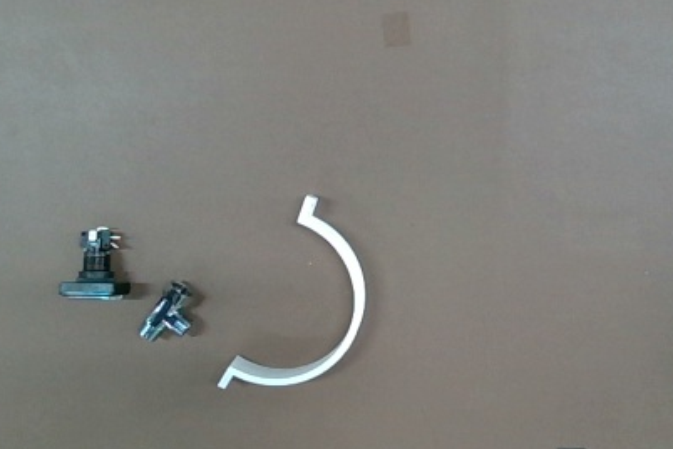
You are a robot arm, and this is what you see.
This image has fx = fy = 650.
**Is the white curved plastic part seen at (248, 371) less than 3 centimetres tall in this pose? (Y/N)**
Y

